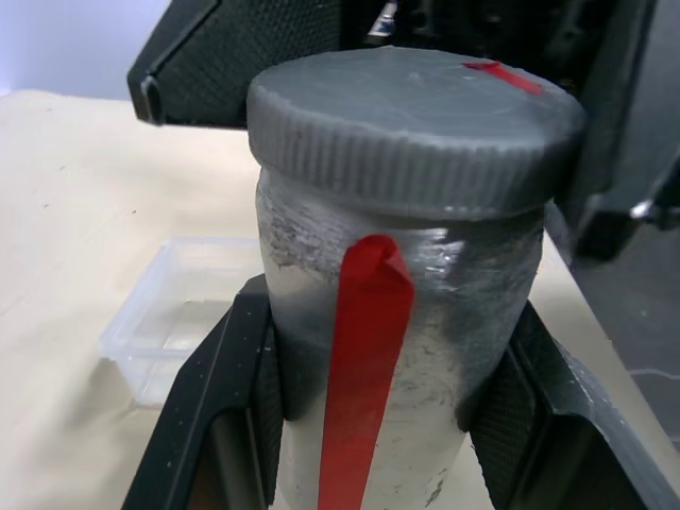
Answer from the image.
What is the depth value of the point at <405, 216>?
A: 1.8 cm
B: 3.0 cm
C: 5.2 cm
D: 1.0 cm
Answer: C
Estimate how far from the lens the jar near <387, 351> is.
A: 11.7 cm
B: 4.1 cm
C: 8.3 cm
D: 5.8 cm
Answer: D
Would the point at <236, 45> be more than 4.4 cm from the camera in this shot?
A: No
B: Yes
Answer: B
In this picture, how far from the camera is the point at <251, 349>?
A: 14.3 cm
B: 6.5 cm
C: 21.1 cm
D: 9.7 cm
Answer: B
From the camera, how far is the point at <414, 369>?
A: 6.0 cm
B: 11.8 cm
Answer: A
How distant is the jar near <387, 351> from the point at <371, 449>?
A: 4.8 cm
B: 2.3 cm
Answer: B
